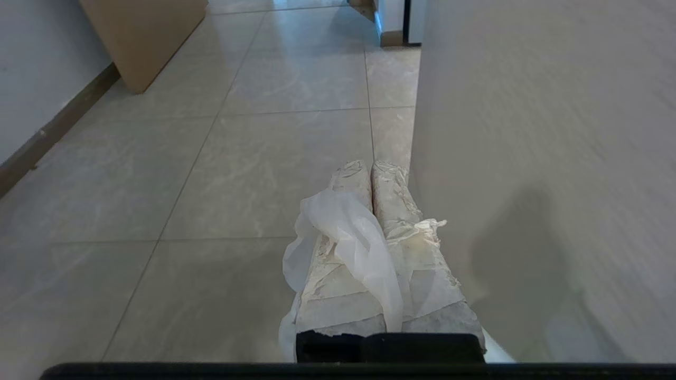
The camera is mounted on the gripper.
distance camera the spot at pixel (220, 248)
91.5 centimetres or so.
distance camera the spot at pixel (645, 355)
13.0 centimetres or so.
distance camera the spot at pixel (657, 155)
12.0 centimetres or so.
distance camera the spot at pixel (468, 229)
34.4 centimetres or so.
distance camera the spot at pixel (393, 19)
168.0 centimetres or so.
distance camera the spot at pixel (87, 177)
115.7 centimetres or so.
